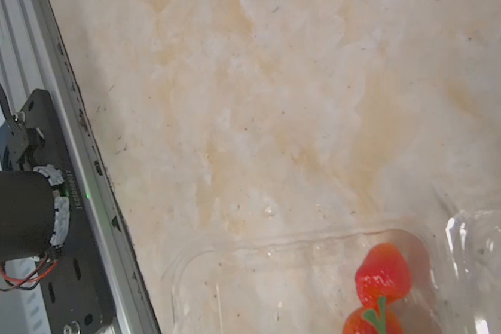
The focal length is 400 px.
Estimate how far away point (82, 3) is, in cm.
33.1
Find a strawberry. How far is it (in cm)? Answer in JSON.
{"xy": [384, 272], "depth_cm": 15.7}
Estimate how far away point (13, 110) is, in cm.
37.9
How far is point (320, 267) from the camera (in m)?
0.19
